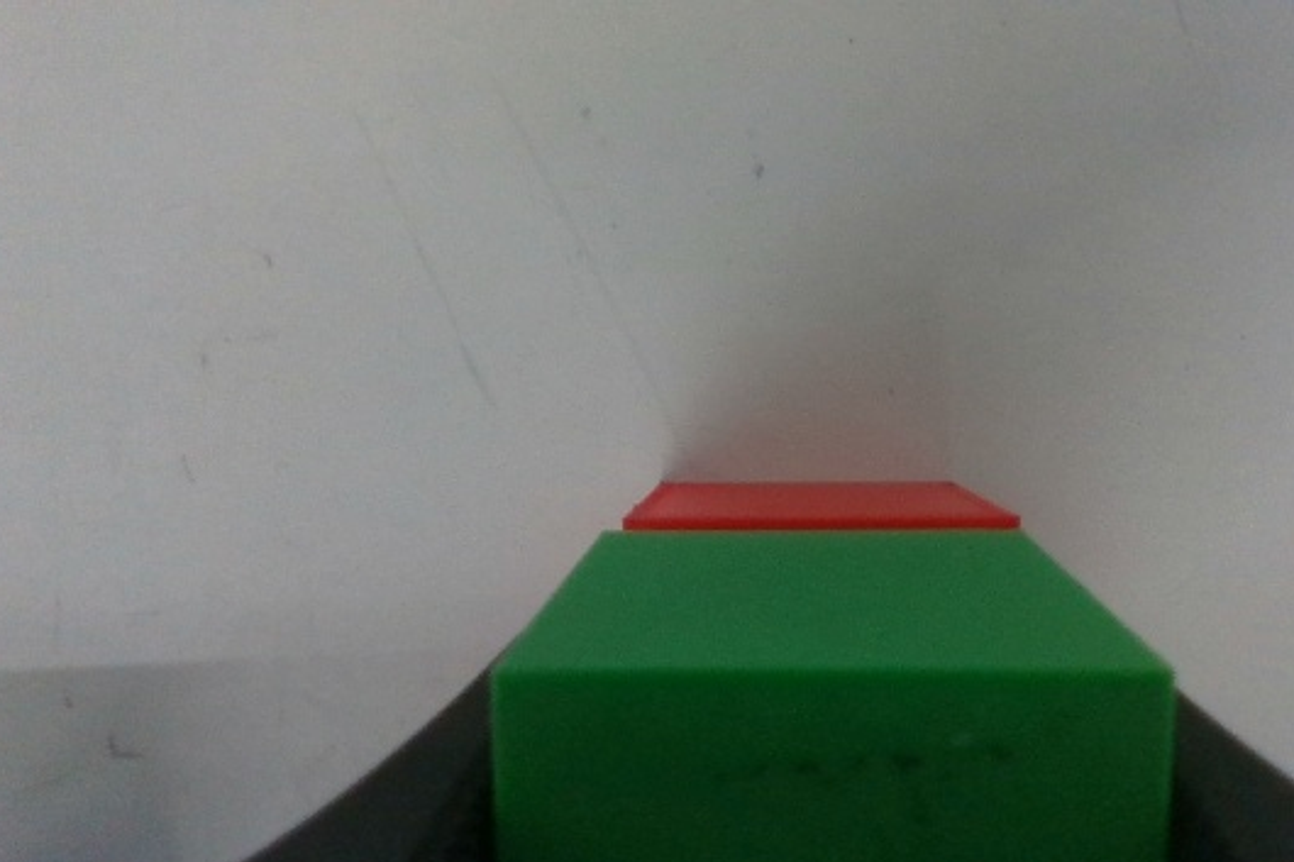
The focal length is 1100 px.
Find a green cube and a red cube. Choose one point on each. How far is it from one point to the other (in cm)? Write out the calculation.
Green cube: at (838, 697), depth ≈ 9.1 cm
Red cube: at (819, 509), depth ≈ 16.9 cm
Difference in the image plane ≈ 1.1 cm
Depth difference = 16.9 − 9.1 = 7.8 cm
Distance = √(difference in the image plane² + depth difference²) = √(1.1² + 7.8²) = 7.9 cm
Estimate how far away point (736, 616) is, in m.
0.106
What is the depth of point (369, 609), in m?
0.187
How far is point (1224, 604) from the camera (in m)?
0.187
